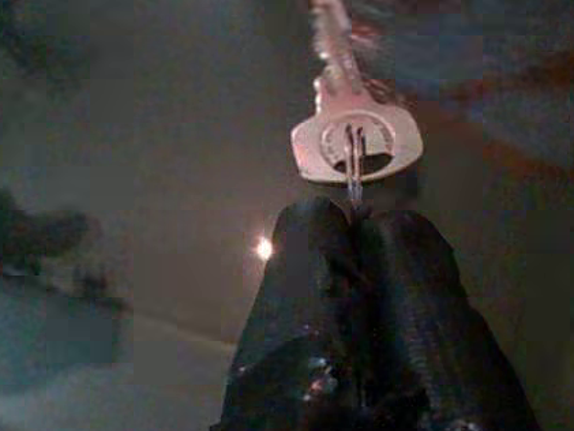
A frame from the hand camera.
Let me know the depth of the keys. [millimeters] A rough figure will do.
About 128 millimeters
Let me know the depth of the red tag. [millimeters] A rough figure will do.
The camera can't see the red tag from here.
